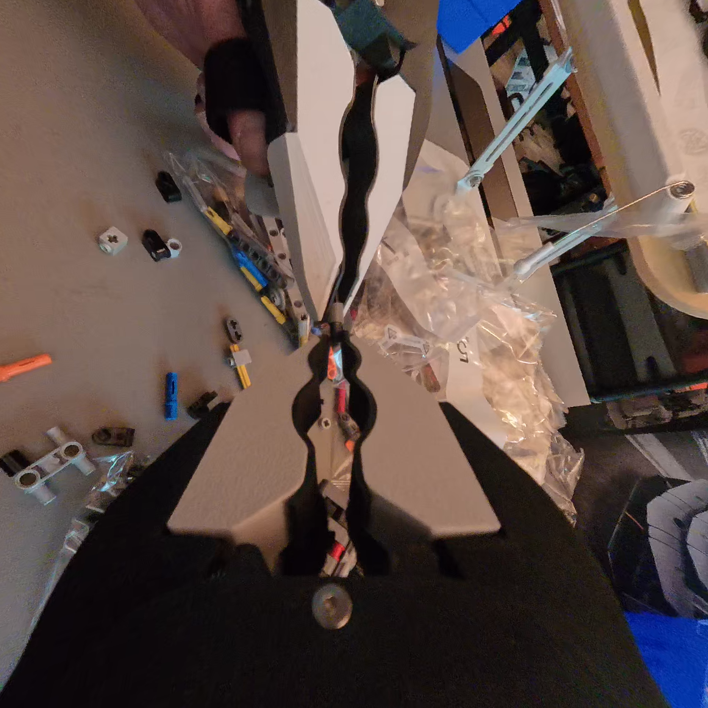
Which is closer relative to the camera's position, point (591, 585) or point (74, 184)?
point (591, 585)

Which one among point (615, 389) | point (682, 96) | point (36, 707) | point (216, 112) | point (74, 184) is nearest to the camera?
point (36, 707)

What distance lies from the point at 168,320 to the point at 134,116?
4.91 inches

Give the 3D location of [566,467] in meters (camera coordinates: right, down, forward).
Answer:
(0.213, 0.116, 0.352)

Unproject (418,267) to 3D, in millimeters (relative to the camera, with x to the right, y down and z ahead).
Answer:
(48, -65, 271)

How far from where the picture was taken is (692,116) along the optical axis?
0.234 m

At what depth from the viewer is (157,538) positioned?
0.058 meters

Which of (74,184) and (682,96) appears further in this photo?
(682,96)

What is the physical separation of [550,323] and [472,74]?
474mm

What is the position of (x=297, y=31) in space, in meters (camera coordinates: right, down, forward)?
(-0.018, -0.099, 0.109)

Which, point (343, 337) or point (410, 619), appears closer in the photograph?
point (410, 619)

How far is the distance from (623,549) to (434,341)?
33.6cm

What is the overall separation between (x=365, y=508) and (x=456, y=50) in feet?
2.334

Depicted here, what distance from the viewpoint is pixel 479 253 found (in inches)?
14.24

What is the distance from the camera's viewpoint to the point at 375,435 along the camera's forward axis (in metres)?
0.084

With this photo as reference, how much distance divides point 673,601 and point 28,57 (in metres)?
0.645

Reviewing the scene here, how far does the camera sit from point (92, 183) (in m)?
0.174

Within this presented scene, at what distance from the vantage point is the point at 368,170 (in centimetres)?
14.5

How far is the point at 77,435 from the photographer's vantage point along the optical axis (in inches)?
5.58

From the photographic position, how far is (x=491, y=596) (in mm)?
50

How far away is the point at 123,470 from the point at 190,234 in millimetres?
136

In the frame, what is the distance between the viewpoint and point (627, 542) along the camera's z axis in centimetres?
37.2

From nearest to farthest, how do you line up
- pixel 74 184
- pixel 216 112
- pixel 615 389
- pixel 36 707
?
pixel 36 707, pixel 216 112, pixel 74 184, pixel 615 389
